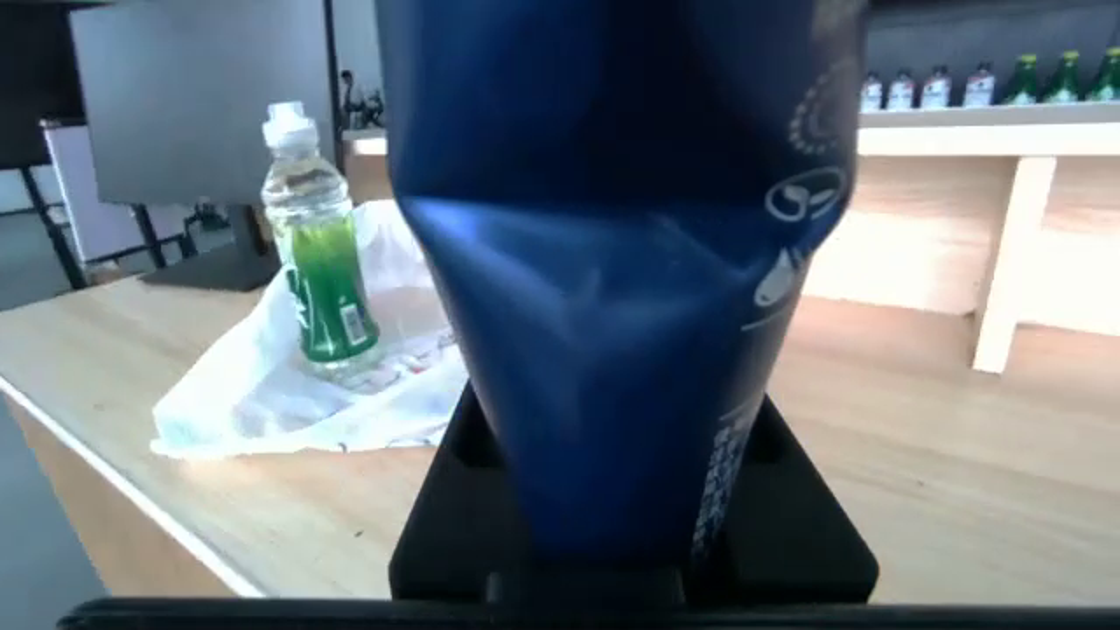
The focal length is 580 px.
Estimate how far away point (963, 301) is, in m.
0.530
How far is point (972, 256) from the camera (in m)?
0.514
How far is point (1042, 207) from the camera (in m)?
0.389
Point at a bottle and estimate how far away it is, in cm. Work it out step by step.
Location: (305, 193)
Opposite edges: (282, 103), (351, 376)
Size in pixels = sqrt((351 - 282)^2 + (376 - 103)^2) = 282 px
Physical size ≈ 24.5 cm
Distance = focal length * physical size / size in pixels = 580 * 24.5 / 282 = 50.4 cm
